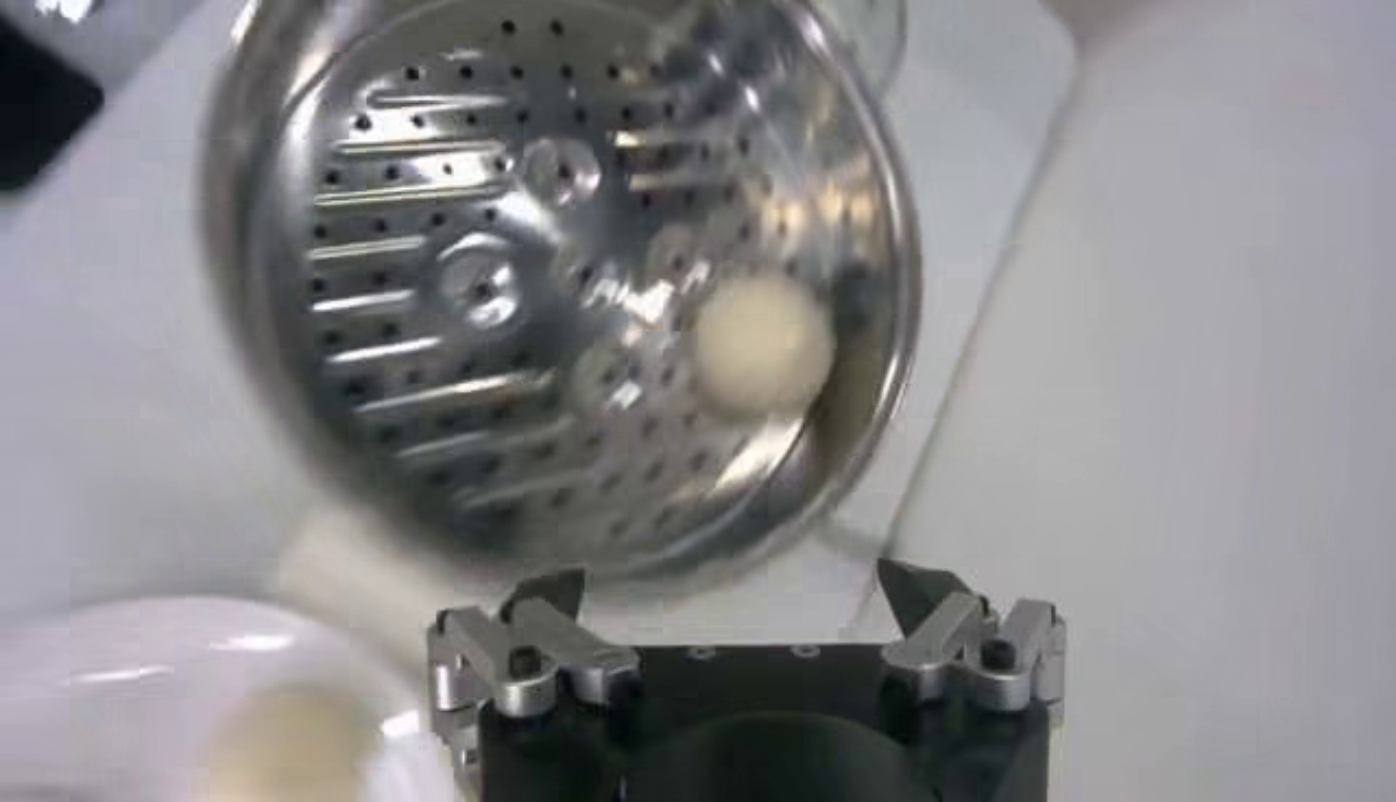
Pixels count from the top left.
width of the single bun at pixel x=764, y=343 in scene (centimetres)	7.1
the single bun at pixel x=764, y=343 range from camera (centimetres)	34.1
